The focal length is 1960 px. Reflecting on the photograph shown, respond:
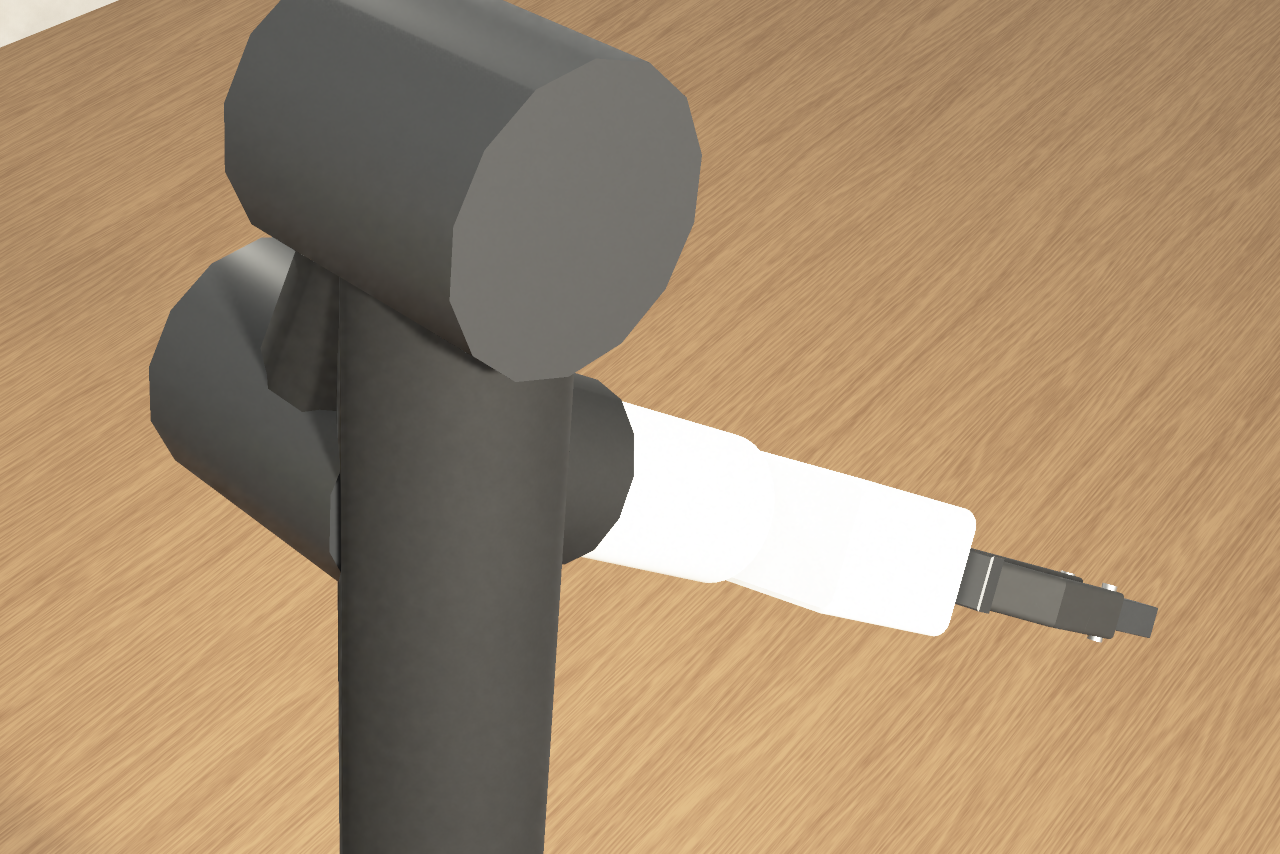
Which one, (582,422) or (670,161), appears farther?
(582,422)

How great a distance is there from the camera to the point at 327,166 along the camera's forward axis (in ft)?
1.18

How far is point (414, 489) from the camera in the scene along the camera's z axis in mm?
390

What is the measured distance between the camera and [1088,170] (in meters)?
2.76

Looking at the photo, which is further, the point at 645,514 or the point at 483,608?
the point at 645,514

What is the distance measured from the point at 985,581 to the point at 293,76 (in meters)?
0.26

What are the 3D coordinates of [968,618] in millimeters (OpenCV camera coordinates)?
(347, 202, 2071)

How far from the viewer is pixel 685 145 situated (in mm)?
372

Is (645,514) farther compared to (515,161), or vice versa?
(645,514)

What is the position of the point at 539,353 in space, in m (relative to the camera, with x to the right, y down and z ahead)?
(-0.019, -0.014, 0.366)

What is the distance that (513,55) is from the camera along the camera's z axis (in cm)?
34.7

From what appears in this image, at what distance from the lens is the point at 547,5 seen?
10.746 feet

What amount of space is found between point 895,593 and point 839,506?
3.0 cm

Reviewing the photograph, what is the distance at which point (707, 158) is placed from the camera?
285.1cm

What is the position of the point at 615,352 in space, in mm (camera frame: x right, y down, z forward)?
(-31, -95, 2486)

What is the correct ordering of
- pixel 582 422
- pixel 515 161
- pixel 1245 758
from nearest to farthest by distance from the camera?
pixel 515 161, pixel 582 422, pixel 1245 758

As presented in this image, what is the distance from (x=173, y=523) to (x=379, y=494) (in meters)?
1.94

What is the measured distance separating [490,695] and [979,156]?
2.49 m

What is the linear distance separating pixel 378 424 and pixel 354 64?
0.07m

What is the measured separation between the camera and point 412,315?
1.187 feet

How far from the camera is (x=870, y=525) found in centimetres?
51.2

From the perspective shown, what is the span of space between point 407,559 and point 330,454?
0.095ft

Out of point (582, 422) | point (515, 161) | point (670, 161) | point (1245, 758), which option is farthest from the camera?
point (1245, 758)
